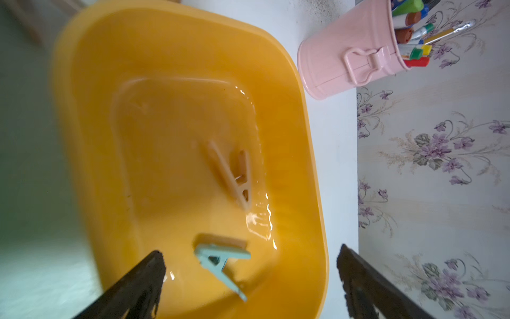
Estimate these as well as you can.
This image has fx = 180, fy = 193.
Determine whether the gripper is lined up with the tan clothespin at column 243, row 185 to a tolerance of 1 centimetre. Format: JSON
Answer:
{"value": false}
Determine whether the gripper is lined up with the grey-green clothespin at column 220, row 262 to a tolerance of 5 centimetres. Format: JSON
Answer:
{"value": false}
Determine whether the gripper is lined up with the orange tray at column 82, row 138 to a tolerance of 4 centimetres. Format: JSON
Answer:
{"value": false}
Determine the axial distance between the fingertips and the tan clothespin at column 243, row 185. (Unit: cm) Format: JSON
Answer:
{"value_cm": 9.5}
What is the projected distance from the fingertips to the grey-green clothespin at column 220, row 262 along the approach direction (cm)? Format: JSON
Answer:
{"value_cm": 4.5}
